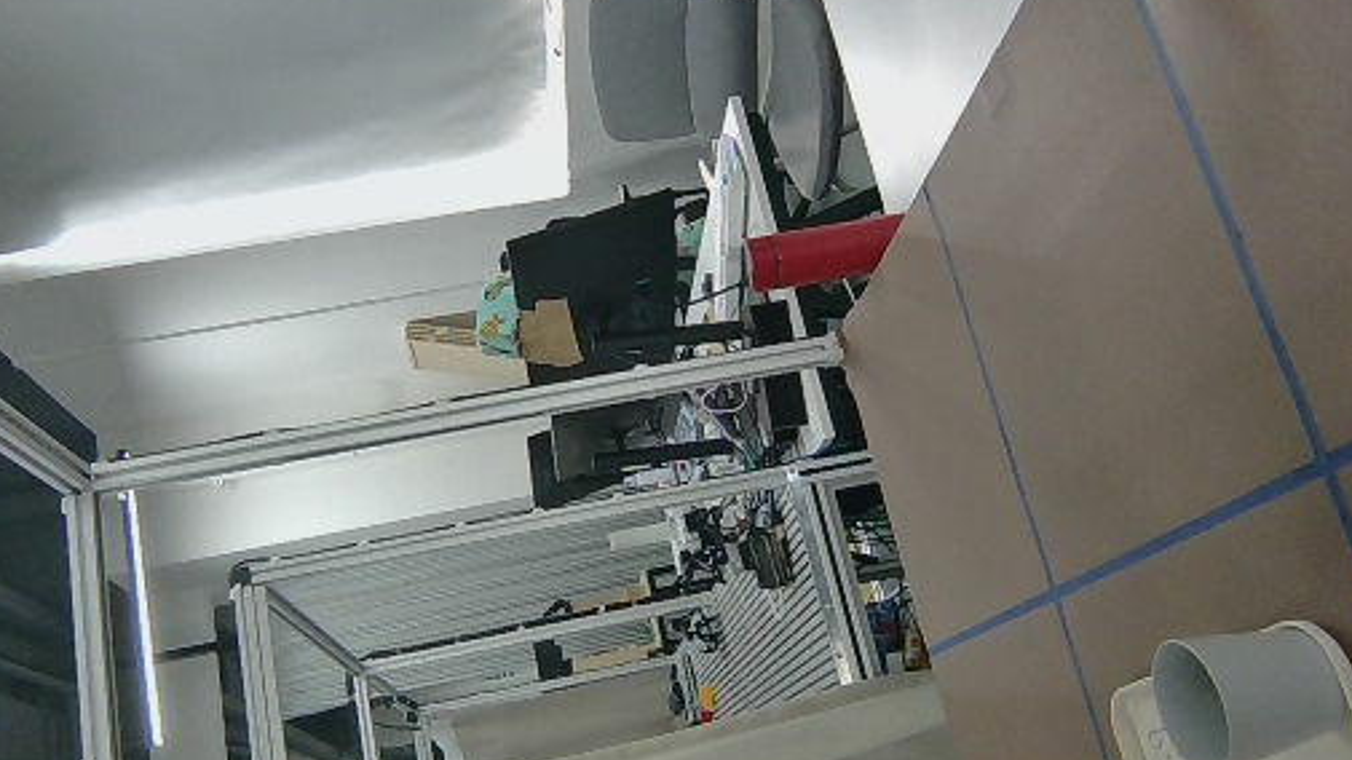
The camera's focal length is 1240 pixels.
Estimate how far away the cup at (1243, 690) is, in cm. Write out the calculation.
Physical size ~ 9.4 cm
Endpoints: (1163, 717), (1328, 662)
Size in pixels = sqrt((1328 - 1163)**2 + (717 - 662)**2) = 174 px
Distance = focal length * physical size / size in pixels = 1240 * 9.4 / 174 = 67.0 cm
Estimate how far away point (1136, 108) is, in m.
0.797
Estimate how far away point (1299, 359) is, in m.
0.680
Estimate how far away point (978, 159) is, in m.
1.048
